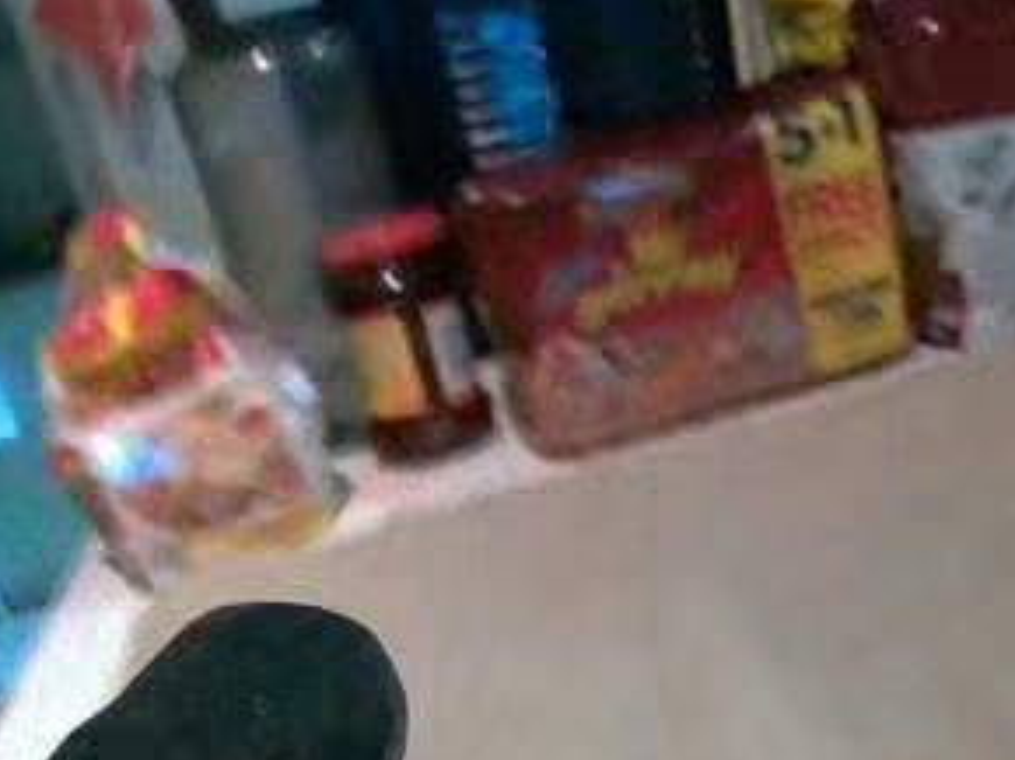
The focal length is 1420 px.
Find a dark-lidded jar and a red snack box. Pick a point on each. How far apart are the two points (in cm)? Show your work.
Dark-lidded jar: pixel (400, 330), depth: about 62.9 cm
Red snack box: pixel (684, 274), depth: about 59.0 cm
Difference across the image: about 12.6 cm
Depth difference = 62.9 - 59.0 = 3.9 cm
Total distance = sqrt(difference across the image^2 + depth difference^2) = sqrt(12.6^2 + 3.9^2) = 13.2 cm
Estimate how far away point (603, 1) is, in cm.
74.9
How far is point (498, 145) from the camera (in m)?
0.764
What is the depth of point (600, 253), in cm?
58.3
